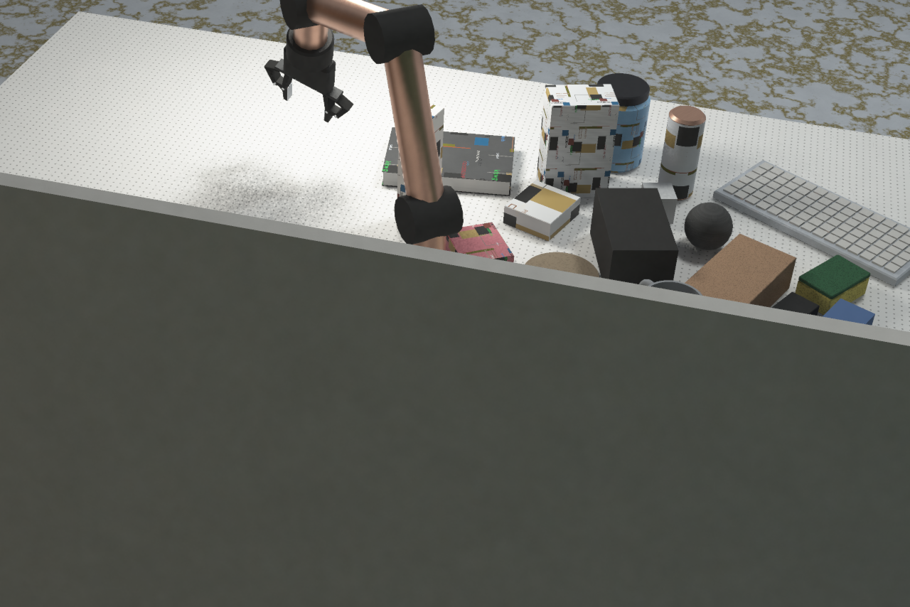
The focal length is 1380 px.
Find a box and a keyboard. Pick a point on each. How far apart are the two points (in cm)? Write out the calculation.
Box: at (542, 210), depth ~ 193.3 cm
Keyboard: at (821, 219), depth ~ 197.3 cm
Offset across the image ~ 40.3 cm
Depth offset = 197.3 - 193.3 = 4.0 cm
Total distance = sqrt(offset across the image**2 + depth offset**2) = sqrt(40.3**2 + 4.0**2) = 40.5 cm
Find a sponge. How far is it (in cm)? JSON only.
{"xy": [832, 283], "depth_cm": 181.7}
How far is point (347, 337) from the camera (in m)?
1.315
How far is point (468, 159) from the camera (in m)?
2.043
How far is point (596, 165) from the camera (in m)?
1.986
